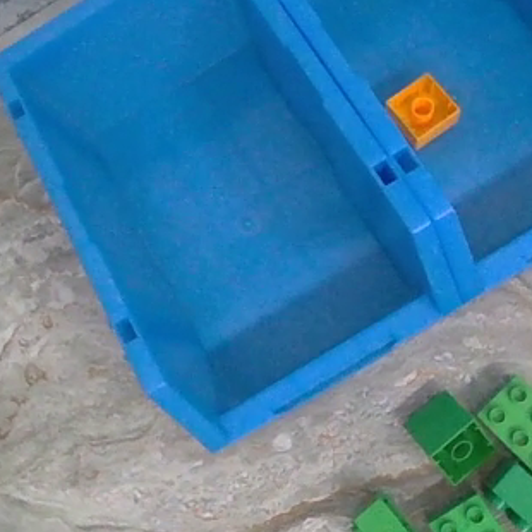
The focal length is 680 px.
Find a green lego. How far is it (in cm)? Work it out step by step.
Pixel: (445, 429)
Edge pixels: (424, 406), (476, 467)
Span in the image = √((476 − 424)² + (467 − 406)²) = 80 px
Actual span ≈ 4.3 cm
Depth = focal length × actual span ÷ span in the image = 680 × 4.3 ÷ 80 = 36.5 cm
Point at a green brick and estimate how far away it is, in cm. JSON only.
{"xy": [467, 529], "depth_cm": 35.2}
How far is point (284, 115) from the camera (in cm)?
44.4
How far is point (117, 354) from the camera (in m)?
0.43
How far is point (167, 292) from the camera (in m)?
0.41
